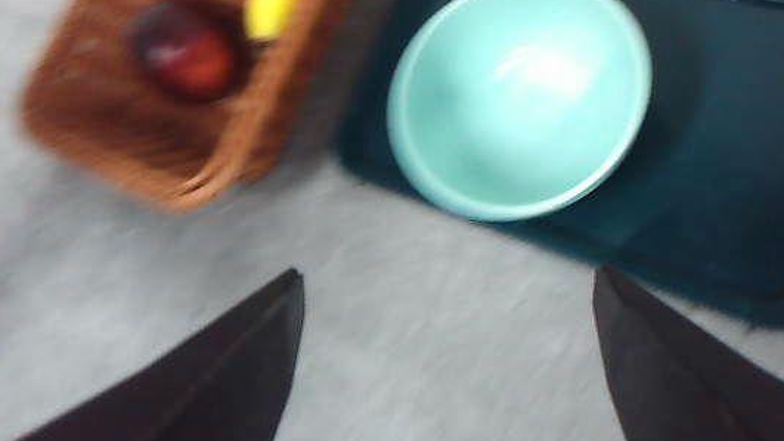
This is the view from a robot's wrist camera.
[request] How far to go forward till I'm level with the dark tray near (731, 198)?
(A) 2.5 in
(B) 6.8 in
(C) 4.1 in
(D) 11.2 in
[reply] B
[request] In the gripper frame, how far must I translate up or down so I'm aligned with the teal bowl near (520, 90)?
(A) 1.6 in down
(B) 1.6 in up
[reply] A
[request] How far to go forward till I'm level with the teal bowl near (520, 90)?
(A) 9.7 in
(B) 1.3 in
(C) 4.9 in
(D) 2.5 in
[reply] A
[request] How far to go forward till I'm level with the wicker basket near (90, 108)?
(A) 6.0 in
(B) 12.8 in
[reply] B
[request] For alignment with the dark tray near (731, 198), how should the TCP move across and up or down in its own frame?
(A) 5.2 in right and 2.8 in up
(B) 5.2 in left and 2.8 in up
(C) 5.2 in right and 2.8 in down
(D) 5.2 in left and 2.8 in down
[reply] C
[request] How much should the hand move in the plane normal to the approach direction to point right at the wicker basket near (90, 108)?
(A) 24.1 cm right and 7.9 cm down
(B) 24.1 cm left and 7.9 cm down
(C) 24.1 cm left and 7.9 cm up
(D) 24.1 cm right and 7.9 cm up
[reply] B
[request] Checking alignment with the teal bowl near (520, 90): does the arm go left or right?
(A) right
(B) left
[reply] A
